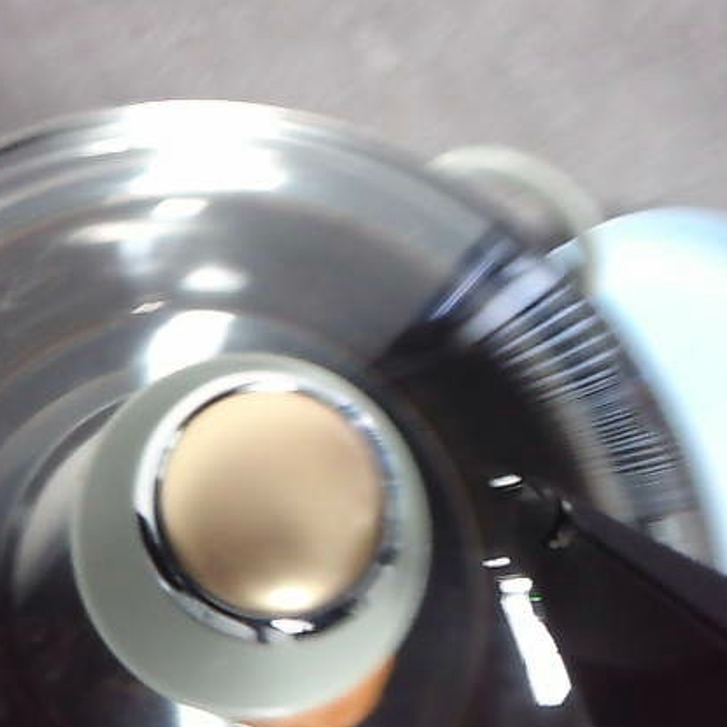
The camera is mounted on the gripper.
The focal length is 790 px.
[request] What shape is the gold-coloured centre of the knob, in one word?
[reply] Round
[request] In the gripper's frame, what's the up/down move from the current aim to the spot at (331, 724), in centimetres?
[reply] Nudge it 5.1 centimeters down.
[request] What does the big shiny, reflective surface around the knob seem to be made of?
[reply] It seems to be made of polished metal.
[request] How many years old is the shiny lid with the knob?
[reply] The photo can't show how old the lid is.
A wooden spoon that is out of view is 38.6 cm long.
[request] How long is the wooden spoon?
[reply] The wooden spoon is 38.6 cm long.
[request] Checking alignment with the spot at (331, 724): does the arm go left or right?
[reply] That's right.
